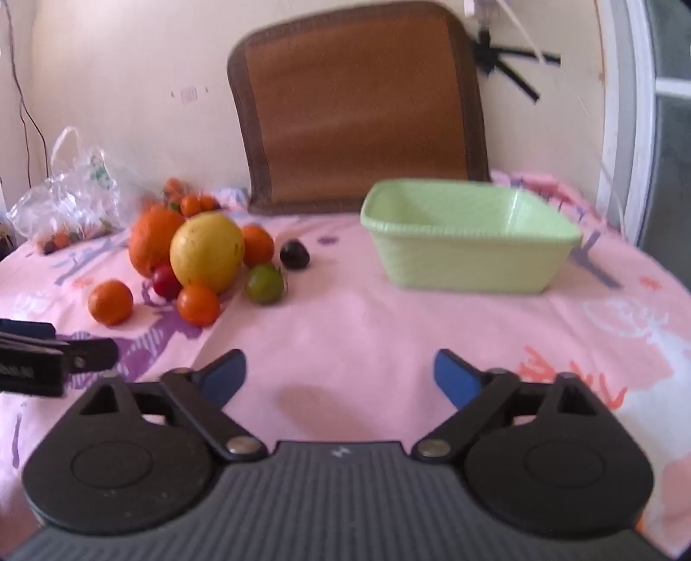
Thinking about their actual sizes, which is smaller, the green fruit located at column 264, row 285 or the lemon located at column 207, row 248?
Answer: green fruit
Horizontal position check: is the plastic bag located at column 80, row 203 right or left of the light green basket located at column 440, row 234 in the image?
Answer: left
Which direction, right or left, gets the lemon over to the plastic bag located at column 80, row 203?
Answer: left
Where is the light green basket located at column 440, row 234 relative to the green fruit located at column 264, row 285 in the image, left or right?
Answer: right
